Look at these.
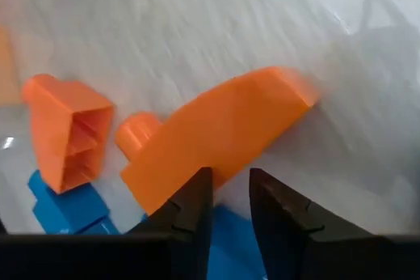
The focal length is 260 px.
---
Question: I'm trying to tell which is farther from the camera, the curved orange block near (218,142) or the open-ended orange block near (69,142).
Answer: open-ended orange block

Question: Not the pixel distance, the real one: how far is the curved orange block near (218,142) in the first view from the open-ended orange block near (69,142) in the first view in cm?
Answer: 11.5

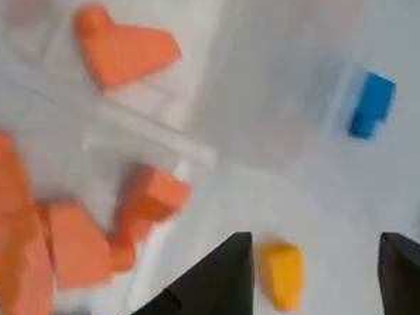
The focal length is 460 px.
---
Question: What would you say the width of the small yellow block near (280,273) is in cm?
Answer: 3.7

